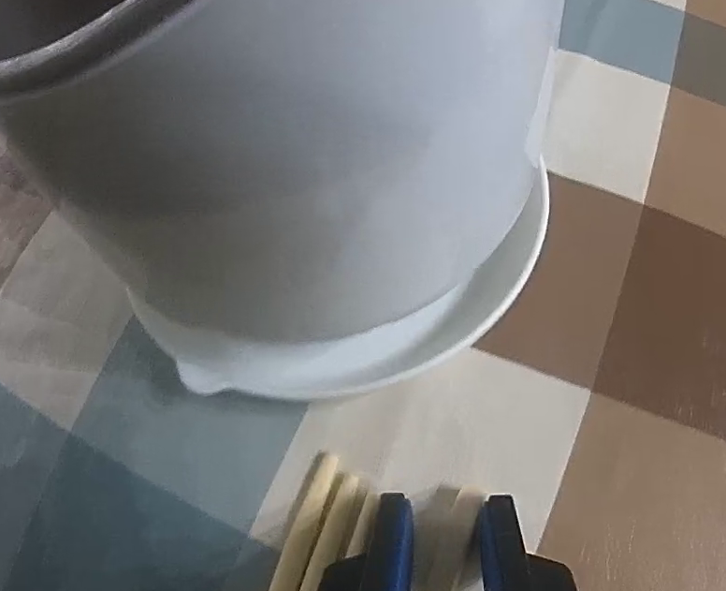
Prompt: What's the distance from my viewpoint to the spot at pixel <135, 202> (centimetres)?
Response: 6.7cm

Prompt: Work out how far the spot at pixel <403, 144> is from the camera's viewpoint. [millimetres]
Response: 67mm

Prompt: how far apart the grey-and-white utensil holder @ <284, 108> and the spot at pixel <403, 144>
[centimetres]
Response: 1.7cm

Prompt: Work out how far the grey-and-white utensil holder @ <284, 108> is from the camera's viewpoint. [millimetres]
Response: 56mm

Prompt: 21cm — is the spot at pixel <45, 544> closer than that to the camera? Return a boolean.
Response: true

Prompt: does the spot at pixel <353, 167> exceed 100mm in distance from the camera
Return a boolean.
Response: false

